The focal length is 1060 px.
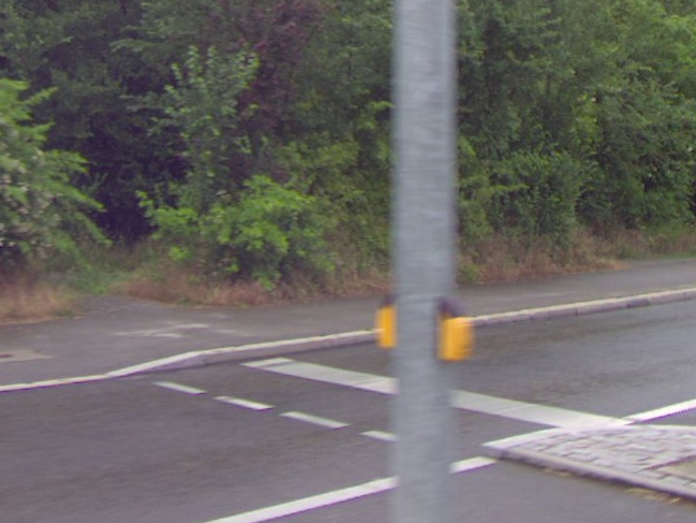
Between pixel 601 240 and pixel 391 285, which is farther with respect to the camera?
pixel 601 240

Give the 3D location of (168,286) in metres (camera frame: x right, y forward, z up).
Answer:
(-2.21, 13.05, -0.31)

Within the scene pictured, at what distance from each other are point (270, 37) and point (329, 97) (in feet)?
6.76

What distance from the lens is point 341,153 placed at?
15.8 meters

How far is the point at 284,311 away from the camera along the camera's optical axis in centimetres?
1104

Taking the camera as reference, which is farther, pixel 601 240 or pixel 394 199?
pixel 601 240

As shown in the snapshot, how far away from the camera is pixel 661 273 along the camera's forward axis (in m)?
16.6

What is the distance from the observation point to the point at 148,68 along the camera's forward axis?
761 inches

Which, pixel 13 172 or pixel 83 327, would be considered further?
pixel 13 172

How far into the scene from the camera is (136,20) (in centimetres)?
1637

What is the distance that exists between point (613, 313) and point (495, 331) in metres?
2.43

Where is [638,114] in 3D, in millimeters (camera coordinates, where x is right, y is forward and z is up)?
(5775, 23356, 2959)

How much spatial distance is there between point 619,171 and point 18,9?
45.8ft

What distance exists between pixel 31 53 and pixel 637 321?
457 inches

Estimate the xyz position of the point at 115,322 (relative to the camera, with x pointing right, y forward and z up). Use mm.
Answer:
(-2221, 10083, -586)

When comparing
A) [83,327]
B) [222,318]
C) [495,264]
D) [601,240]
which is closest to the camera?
[83,327]

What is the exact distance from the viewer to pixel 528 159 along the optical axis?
60.8ft

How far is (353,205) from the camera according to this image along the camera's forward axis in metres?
15.7

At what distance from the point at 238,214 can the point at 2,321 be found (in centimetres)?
327

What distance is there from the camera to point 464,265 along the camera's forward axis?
16499mm

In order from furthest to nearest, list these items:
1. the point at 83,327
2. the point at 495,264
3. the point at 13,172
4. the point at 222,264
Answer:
the point at 495,264 > the point at 222,264 > the point at 13,172 > the point at 83,327

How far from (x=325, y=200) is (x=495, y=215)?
3.90m

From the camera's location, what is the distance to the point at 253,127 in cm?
1462
